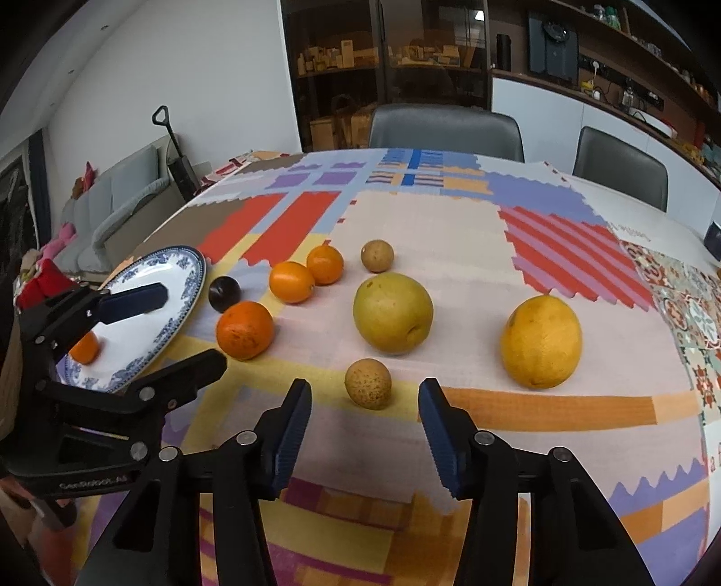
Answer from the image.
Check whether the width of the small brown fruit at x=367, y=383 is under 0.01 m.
no
